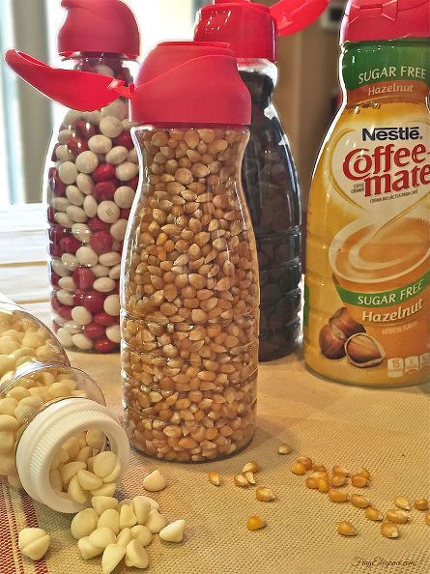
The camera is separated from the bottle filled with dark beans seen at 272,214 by 63.2 centimetres.
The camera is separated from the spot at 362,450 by 53.1 centimetres.
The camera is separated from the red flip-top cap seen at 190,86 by 47.5 centimetres.
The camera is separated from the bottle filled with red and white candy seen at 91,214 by 63.7 centimetres.
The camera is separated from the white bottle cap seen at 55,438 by 44.6 centimetres.
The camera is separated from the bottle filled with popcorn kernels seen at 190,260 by 49.9 centimetres.
